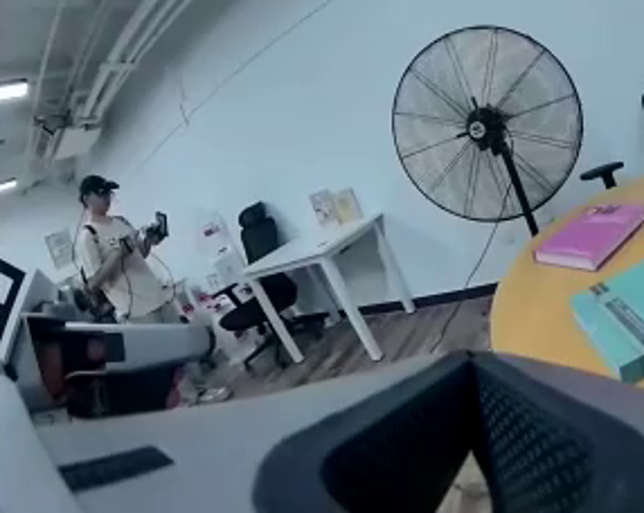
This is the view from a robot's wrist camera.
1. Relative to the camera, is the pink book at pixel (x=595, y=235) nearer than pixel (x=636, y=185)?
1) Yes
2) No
1) Yes
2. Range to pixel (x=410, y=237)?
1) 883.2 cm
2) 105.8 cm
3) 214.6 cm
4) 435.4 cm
3) 214.6 cm
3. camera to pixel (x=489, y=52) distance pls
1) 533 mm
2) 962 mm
2) 962 mm
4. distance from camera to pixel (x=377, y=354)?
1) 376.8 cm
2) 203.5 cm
2) 203.5 cm
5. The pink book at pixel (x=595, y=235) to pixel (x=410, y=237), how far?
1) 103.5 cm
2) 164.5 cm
2) 164.5 cm
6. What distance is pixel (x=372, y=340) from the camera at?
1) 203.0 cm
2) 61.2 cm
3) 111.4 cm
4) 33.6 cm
1) 203.0 cm
